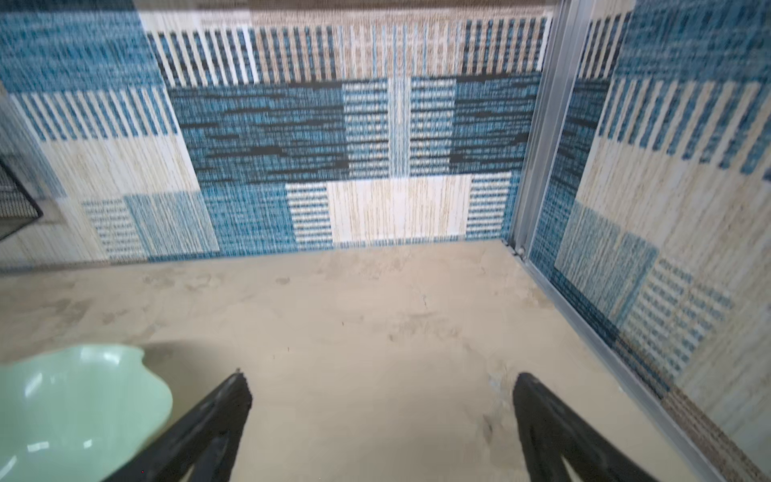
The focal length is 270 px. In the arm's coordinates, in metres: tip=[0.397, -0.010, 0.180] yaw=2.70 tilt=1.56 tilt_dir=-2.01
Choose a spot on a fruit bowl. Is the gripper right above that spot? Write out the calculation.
Fruit bowl: pixel (83, 409)
Where the gripper would land: below the picture
Offset right in the picture ~ -0.260 m
Offset up in the picture ~ 0.084 m
Picture right, in the arm's axes = (cos(yaw), sin(yaw)) = (cos(2.70), sin(2.70)) = (-0.904, 0.427)
Picture up, in the arm's axes = (-sin(yaw), cos(yaw)) = (-0.427, -0.904)
Move = offset right * picture right + offset up * picture up = -0.260 * (-0.904, 0.427) + 0.084 * (-0.427, -0.904) = (0.199, -0.187) m
New position = tip + move = (0.397, -0.010) + (0.199, -0.187) = (0.596, -0.197) m
Distance to move = sqrt(0.199**2 + (-0.187)**2) = 0.273 m
Lined up (within 0.02 m)? 0.273 >= 0.02, so no
